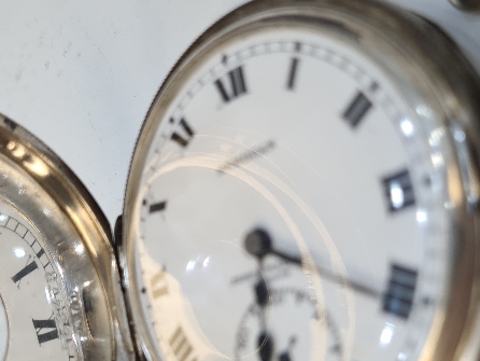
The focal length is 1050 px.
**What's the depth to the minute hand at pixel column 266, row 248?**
10.5 centimeters

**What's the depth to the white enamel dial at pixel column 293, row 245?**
10.3 centimeters

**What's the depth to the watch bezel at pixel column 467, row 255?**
9.4 centimeters

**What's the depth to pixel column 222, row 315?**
11.0 centimeters

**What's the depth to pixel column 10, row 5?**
13.9 centimeters

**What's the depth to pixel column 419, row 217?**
9.5 centimeters

